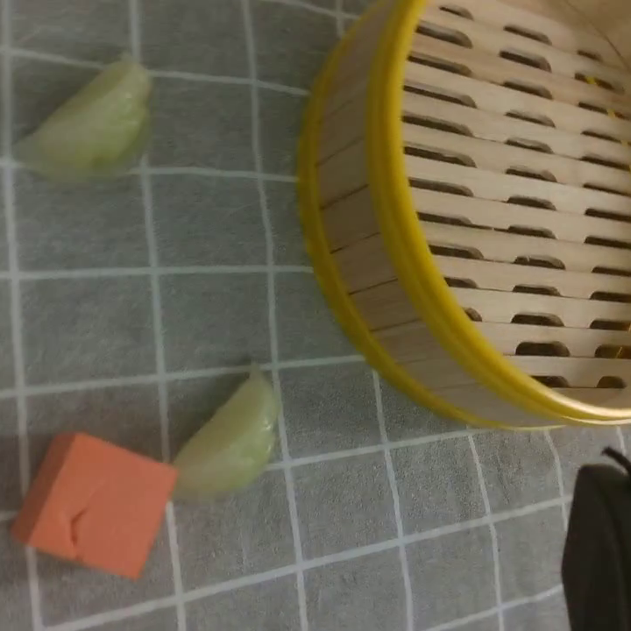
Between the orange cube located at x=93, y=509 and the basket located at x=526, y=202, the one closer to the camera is the orange cube.
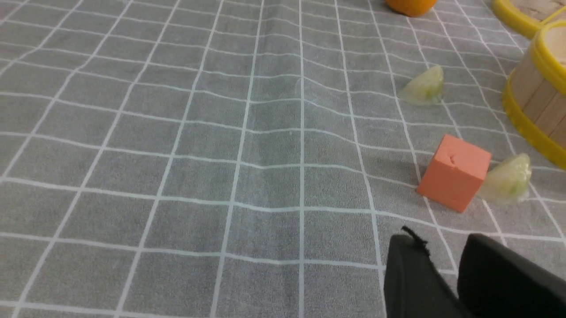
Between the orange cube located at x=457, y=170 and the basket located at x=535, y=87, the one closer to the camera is the orange cube.
